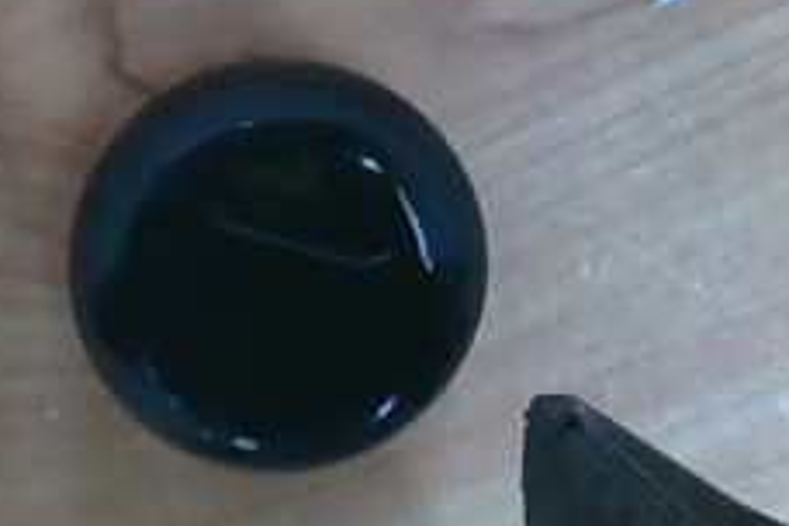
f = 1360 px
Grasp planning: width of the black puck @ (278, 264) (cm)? 4.9
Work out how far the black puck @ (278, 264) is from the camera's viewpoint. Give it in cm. 15.4
